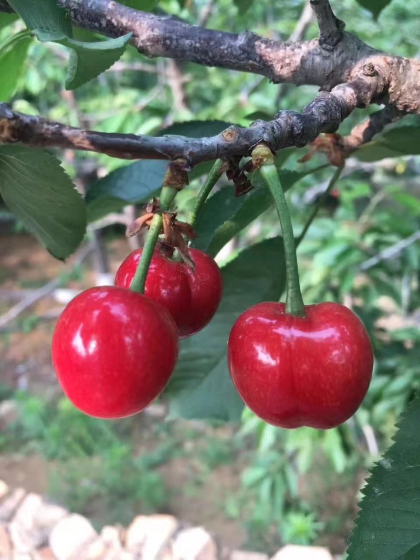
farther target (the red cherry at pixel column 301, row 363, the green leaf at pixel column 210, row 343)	the green leaf
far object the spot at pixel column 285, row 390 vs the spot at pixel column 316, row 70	the spot at pixel column 316, row 70
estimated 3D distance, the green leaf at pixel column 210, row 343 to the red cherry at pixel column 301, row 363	7.1 cm
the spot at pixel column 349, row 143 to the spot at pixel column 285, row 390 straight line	6.7 cm
